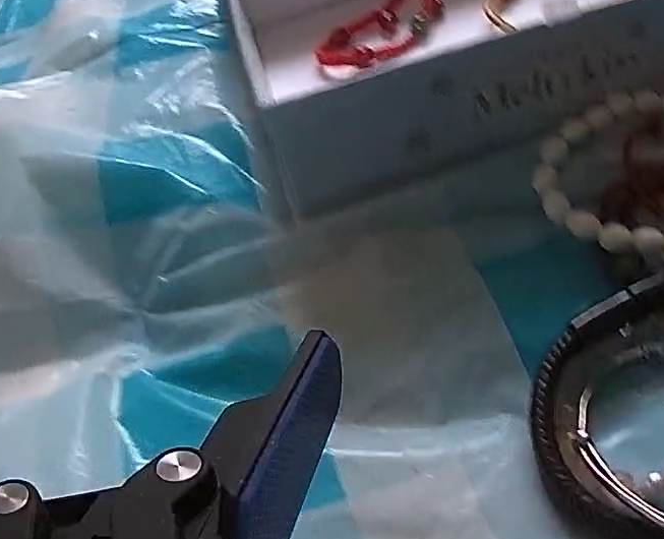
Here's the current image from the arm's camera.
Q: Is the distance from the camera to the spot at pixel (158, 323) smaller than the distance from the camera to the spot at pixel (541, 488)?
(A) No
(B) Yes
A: (A) No
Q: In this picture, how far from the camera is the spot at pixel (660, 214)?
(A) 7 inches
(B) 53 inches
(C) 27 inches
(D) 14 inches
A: (A) 7 inches
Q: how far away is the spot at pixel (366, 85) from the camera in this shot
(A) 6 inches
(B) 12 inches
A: (A) 6 inches
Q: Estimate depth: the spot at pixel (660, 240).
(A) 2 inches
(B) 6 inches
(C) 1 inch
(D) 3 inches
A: (B) 6 inches
